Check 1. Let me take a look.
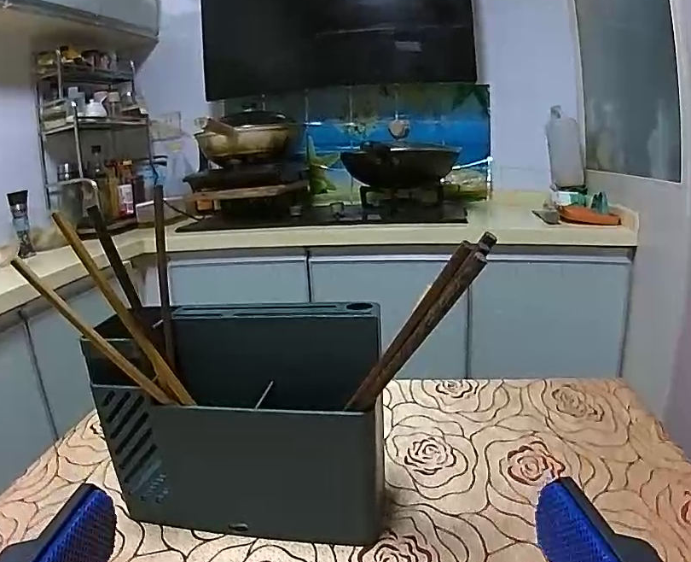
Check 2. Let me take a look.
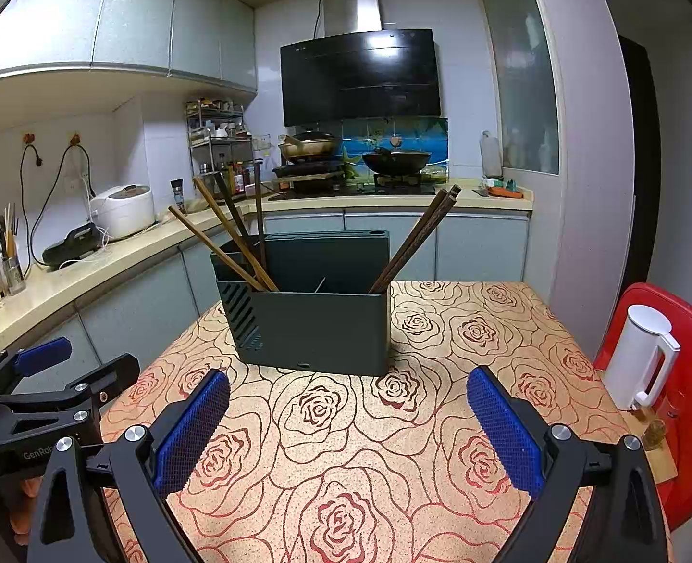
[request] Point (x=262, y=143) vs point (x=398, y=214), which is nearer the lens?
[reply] Point (x=398, y=214)
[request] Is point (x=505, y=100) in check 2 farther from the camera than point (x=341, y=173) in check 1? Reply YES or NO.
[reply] NO
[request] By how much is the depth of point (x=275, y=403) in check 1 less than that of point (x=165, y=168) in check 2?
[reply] 77.6 centimeters
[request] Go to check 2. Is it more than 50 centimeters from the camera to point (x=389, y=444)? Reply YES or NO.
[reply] NO
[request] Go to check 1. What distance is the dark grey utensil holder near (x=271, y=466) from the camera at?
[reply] 33.7 centimeters
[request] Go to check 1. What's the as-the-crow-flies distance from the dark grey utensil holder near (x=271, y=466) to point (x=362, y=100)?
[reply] 147.8 centimeters
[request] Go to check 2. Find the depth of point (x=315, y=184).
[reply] 133.1 centimeters
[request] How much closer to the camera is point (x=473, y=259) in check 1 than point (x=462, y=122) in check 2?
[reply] 109.8 centimeters
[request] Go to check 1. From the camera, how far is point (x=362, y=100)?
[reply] 162.9 centimeters
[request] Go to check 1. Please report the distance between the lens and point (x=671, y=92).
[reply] 80.1 centimeters
